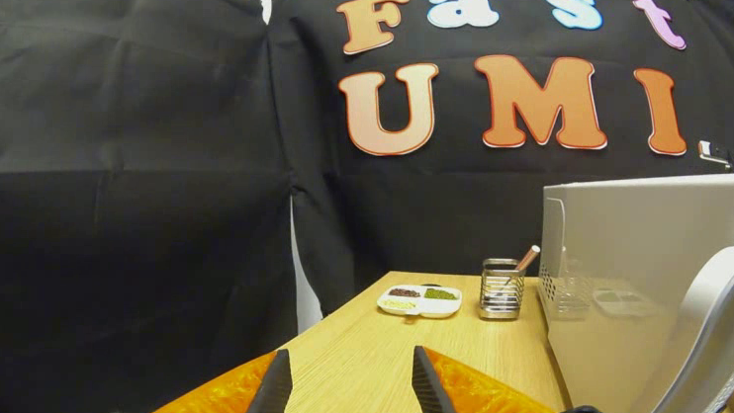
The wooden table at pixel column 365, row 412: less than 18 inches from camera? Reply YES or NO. YES
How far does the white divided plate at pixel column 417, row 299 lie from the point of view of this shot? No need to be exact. ~24 inches
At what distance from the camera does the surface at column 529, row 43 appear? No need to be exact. ~29 inches
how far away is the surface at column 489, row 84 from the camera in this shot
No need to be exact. ~32 inches
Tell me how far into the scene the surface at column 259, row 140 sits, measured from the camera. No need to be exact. ~36 inches
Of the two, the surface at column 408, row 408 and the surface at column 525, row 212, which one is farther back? the surface at column 525, row 212
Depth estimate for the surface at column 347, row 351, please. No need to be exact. ~16 inches
